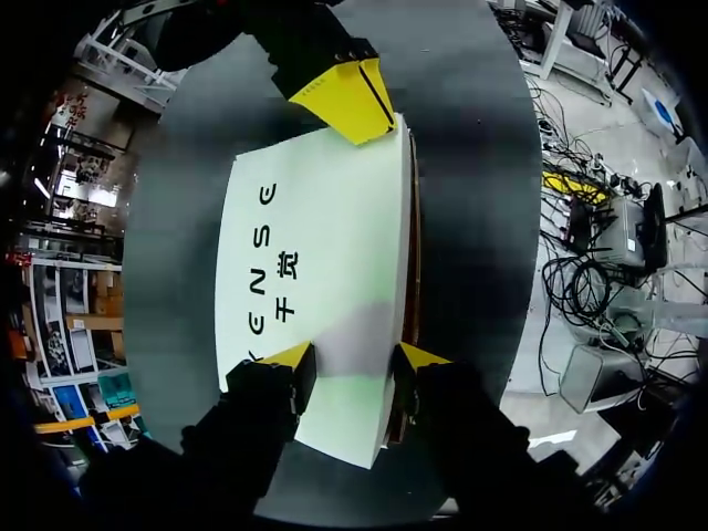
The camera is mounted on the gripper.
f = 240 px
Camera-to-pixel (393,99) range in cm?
16.6cm or so.
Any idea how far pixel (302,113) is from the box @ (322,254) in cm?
It's about 16.8cm.
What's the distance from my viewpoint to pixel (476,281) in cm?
Around 14.3cm.
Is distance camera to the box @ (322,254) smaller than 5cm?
No.
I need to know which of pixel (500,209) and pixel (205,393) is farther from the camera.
I think pixel (205,393).
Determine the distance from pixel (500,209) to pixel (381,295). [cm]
~11.4cm
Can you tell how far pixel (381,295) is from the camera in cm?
Around 9.4cm.
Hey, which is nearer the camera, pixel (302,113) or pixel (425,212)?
Pixel (425,212) is nearer.
